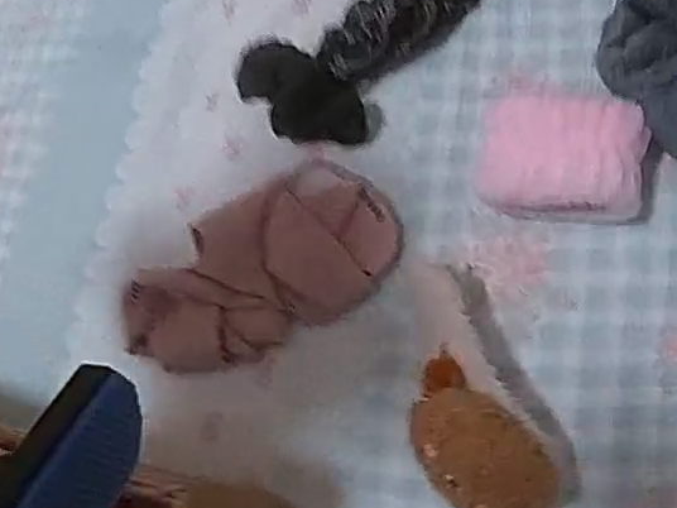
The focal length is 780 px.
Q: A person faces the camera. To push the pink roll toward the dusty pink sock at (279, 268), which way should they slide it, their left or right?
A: right
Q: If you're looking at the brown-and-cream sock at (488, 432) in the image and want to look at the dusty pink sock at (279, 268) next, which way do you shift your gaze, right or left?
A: left
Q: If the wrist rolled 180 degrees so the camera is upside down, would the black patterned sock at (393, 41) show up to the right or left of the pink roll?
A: right
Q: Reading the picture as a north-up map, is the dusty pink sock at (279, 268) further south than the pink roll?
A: yes
